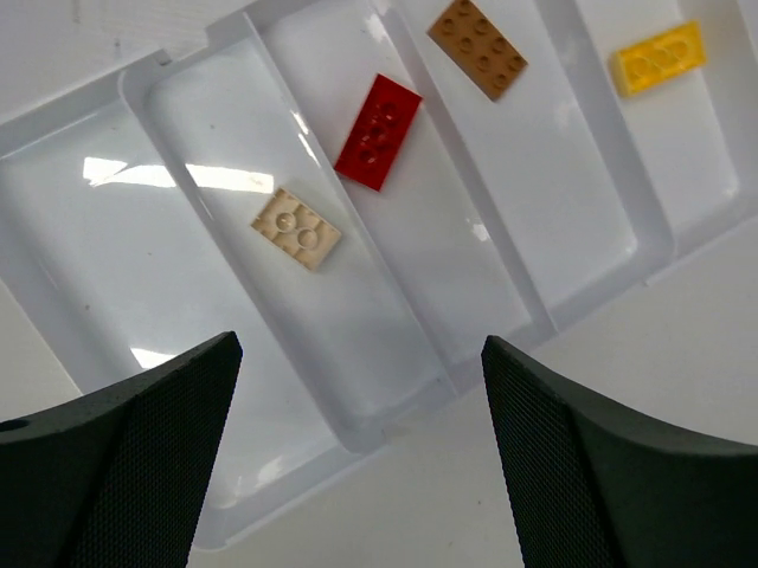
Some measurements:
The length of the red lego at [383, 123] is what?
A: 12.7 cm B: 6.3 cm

B

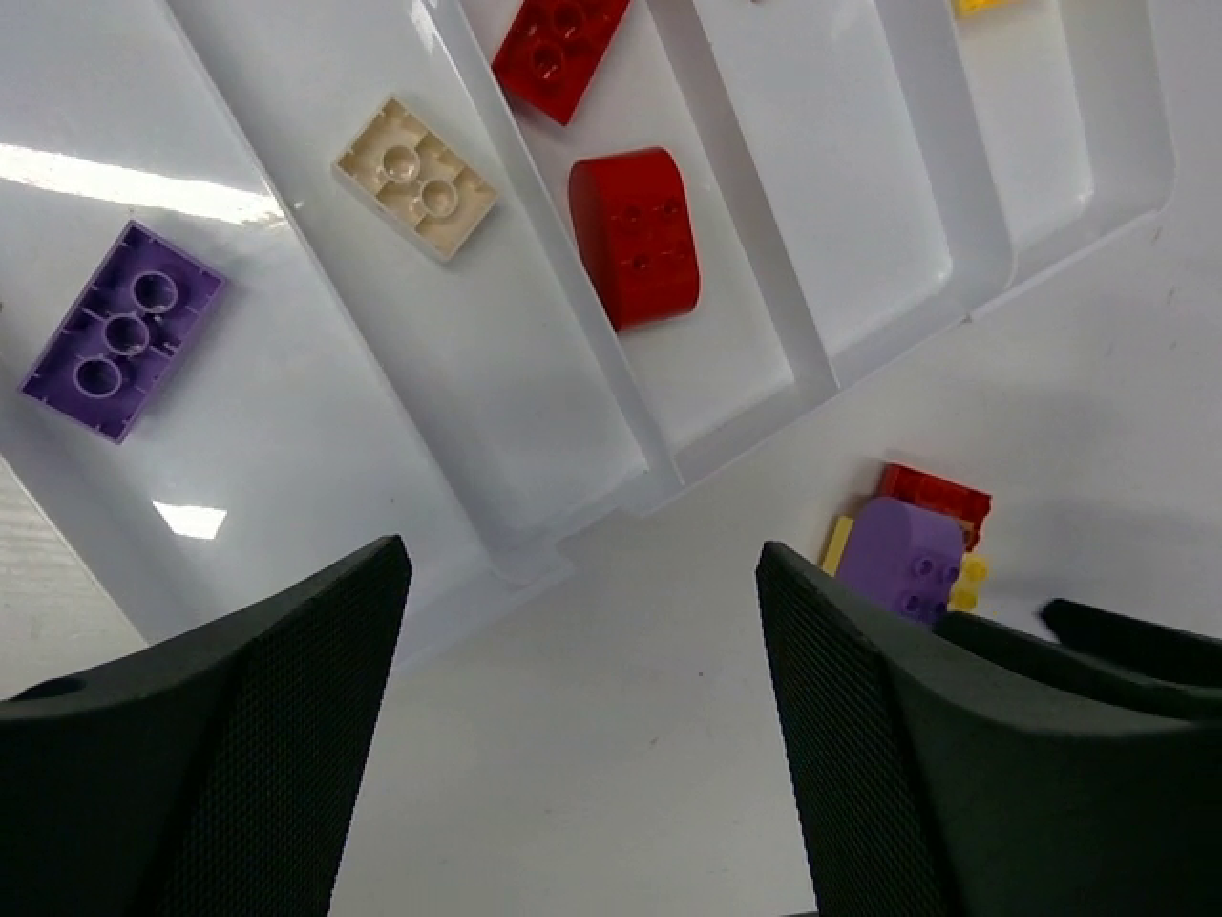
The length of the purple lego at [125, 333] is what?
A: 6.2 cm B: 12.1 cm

A

